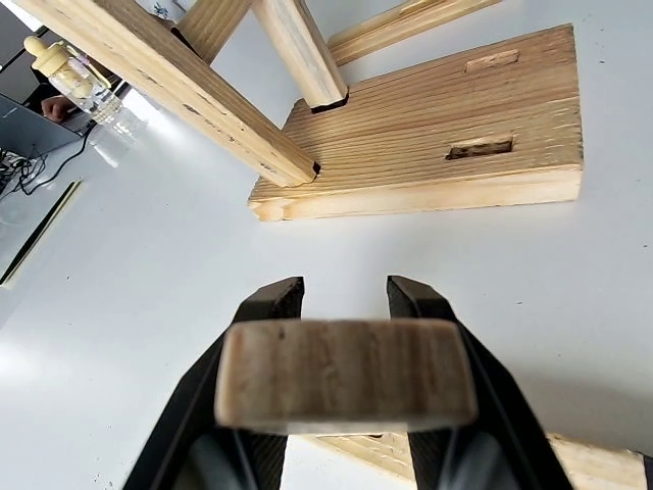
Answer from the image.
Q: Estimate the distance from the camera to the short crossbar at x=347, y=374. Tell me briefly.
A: Somewhere near 5.7 centimetres.
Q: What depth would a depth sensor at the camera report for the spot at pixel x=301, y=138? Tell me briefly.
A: 26.7 centimetres, roughly.
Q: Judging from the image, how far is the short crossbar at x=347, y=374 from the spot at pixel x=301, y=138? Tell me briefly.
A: My estimate is 24.9 centimetres.
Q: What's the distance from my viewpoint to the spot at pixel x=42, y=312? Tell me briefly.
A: That's 36.2 centimetres.
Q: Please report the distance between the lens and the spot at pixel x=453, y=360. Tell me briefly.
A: Approximately 5.9 centimetres.
